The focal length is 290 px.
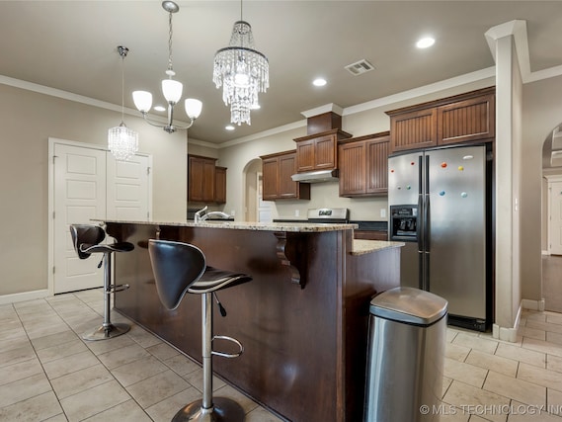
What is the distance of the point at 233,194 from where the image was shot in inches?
267

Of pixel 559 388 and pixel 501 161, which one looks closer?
pixel 559 388

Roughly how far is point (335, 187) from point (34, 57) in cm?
430

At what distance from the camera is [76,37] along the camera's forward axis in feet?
9.50

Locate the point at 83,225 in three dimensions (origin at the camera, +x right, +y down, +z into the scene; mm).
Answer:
(-1940, 146, 2872)

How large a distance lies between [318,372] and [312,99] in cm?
384

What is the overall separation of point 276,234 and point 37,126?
4.42 m

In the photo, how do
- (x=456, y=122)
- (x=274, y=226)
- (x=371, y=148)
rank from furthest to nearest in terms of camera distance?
(x=371, y=148), (x=456, y=122), (x=274, y=226)

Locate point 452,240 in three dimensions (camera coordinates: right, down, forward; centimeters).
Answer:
(178, 31, 297)

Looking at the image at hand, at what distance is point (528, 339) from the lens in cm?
265

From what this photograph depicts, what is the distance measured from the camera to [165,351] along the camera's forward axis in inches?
96.5

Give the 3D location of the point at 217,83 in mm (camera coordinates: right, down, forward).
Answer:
(-490, -990, 2256)

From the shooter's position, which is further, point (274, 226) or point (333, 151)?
point (333, 151)

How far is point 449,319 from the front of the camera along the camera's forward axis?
3.00 metres

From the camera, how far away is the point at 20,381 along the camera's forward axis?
6.58 ft

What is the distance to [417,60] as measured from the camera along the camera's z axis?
324cm

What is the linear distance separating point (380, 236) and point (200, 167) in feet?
13.9

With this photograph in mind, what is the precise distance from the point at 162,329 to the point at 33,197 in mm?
2923

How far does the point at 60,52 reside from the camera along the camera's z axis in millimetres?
3201

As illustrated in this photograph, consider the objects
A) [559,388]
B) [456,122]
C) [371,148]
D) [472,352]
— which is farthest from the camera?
[371,148]

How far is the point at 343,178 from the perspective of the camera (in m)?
4.50

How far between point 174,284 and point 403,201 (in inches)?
109

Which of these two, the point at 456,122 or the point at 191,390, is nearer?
the point at 191,390
